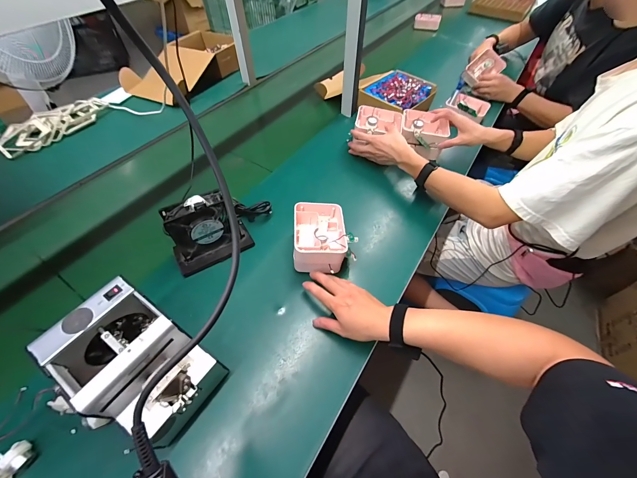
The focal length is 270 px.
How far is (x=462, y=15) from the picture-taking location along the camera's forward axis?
167.4cm

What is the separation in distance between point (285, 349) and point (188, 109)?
0.407 meters

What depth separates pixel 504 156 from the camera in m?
0.757

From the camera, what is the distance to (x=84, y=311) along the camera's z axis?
1.179ft

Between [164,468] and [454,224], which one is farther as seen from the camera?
[454,224]

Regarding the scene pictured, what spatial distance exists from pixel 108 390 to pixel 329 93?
0.995 metres

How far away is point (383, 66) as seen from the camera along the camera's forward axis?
1.586 meters

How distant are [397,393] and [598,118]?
923mm

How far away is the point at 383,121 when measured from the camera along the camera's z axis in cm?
76.5

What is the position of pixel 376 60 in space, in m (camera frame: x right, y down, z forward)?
(0.331, -1.024, 1.570)

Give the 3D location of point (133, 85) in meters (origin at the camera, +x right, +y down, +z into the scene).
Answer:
(-0.679, -0.565, 1.007)

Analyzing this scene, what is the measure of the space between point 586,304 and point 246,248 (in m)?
1.481

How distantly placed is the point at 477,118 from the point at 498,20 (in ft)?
4.101

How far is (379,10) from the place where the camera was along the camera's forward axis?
6.304 ft

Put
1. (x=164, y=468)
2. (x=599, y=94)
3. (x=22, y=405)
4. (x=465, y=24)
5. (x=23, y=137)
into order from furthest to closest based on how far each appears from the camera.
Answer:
(x=465, y=24)
(x=23, y=137)
(x=599, y=94)
(x=22, y=405)
(x=164, y=468)

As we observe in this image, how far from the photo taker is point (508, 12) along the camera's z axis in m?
1.502

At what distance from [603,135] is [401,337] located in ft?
1.526

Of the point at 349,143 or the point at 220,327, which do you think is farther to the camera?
the point at 349,143

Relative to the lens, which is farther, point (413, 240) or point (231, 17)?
point (231, 17)

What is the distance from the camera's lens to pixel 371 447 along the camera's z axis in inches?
19.65

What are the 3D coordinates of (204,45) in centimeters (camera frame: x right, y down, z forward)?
(-49.8, -84.2, 119.3)

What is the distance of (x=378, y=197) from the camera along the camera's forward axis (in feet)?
2.365

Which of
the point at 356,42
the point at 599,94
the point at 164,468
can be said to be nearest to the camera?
the point at 164,468
